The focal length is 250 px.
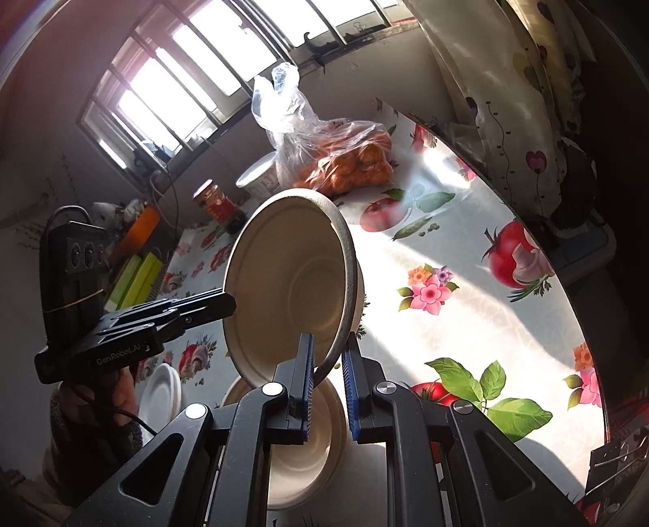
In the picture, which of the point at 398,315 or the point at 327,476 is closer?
the point at 327,476

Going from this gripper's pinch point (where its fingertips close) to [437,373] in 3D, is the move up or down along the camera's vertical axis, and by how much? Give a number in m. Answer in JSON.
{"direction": "down", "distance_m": 0.041}

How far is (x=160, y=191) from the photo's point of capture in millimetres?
736

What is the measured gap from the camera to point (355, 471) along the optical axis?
15.5 centimetres

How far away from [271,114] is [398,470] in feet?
1.21

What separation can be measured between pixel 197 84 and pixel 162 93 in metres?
0.12

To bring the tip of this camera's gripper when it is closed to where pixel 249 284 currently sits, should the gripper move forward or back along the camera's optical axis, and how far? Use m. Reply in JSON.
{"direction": "forward", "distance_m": 0.069}

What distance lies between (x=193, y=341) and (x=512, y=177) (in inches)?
25.82

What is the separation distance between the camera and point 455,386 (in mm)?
157

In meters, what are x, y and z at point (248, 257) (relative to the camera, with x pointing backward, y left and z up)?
(-0.196, 0.061, 0.015)

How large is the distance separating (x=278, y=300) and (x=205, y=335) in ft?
0.88

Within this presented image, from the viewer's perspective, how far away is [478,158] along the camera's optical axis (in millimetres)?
432

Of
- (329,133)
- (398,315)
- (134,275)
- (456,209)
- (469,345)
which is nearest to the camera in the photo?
(469,345)

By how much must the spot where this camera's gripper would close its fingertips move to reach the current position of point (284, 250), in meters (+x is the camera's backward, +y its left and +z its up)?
(-0.062, 0.032, 0.056)

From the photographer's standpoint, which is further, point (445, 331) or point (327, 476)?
point (445, 331)

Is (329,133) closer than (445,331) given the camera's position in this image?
No

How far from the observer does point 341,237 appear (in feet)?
0.39

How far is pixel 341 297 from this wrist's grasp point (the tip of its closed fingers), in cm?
4.3

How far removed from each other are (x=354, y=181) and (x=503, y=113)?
0.30 meters

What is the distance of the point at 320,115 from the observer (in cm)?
56.6

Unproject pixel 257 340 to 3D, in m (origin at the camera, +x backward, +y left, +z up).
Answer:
(-0.185, 0.052, -0.051)

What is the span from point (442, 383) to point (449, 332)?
44mm

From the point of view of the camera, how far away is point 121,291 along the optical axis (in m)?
0.62

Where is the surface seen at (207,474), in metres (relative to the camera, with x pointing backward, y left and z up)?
(-0.051, 0.035, -0.060)

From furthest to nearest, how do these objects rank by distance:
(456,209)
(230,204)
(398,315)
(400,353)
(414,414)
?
(230,204)
(456,209)
(398,315)
(400,353)
(414,414)

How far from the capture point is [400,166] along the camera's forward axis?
0.36 meters

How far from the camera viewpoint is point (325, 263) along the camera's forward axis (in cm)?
17.6
